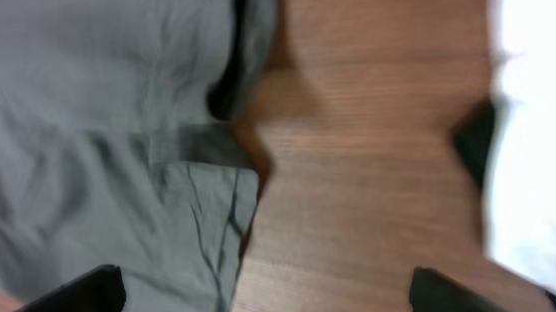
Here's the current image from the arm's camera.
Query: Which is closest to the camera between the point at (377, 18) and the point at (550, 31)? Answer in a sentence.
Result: The point at (550, 31) is the nearer one.
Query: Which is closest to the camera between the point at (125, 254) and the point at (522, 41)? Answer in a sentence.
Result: The point at (522, 41) is the nearer one.
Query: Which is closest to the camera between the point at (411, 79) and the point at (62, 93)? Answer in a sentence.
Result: The point at (411, 79) is the nearer one.
